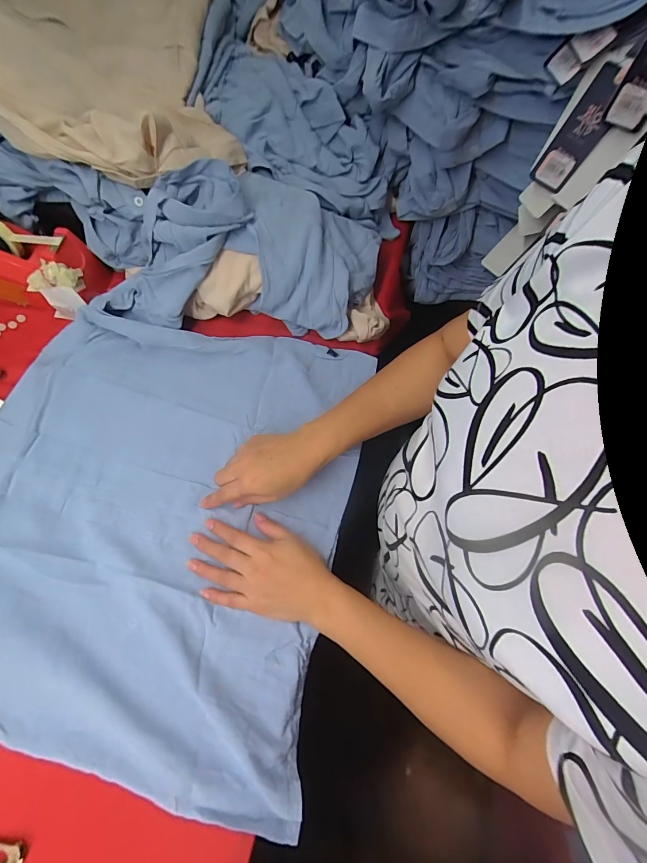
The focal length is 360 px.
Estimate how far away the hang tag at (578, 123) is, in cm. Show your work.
Endpoints: (619, 68), (538, 185)
True span ≈ 16.8 cm
Span in pixels = √((619 − 538)² + (185 − 68)²) = 142 px
Depth = focal length × true span / span in pixels = 360 × 16.8 / 142 = 42.6 cm
